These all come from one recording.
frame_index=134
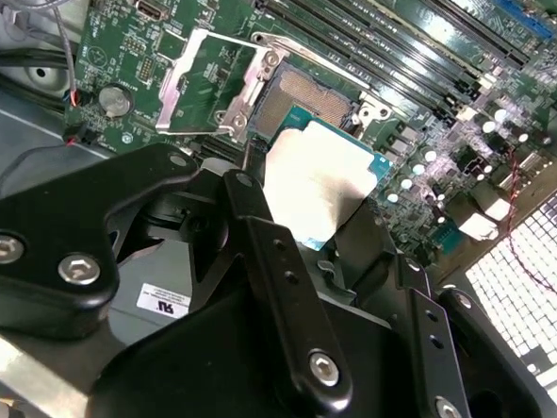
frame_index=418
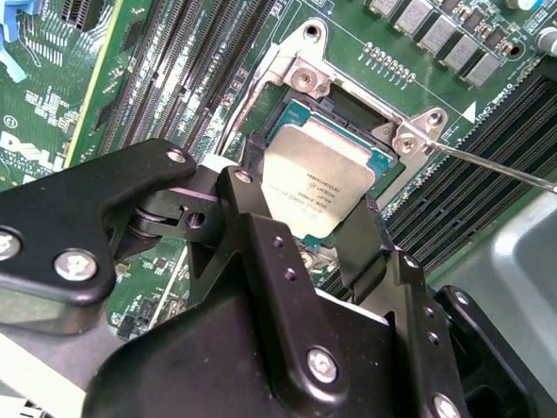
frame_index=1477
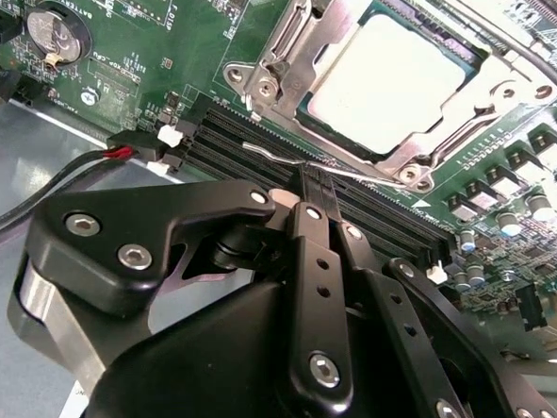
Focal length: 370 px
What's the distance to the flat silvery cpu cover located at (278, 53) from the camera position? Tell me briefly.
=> About 12.8 cm from the camera.
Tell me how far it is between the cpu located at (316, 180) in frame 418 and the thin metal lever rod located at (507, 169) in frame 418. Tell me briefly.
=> ~6.4 cm
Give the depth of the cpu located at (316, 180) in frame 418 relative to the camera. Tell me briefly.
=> About 14.7 cm from the camera.
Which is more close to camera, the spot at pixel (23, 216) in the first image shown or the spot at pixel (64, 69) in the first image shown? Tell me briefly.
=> That's the spot at pixel (23, 216) in the first image shown.
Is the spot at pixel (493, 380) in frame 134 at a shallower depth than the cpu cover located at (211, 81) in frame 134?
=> yes
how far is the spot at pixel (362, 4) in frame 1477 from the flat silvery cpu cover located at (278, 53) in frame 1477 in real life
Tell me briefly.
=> It comes to 3.1 cm.
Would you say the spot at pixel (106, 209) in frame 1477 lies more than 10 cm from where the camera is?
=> no
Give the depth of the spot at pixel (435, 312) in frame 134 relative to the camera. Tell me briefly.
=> Roughly 9.7 cm from the viewpoint.
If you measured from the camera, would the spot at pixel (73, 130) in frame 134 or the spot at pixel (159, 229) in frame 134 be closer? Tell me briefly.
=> the spot at pixel (159, 229) in frame 134
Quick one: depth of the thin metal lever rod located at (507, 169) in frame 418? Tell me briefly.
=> The camera is 11.2 cm from the thin metal lever rod located at (507, 169) in frame 418.
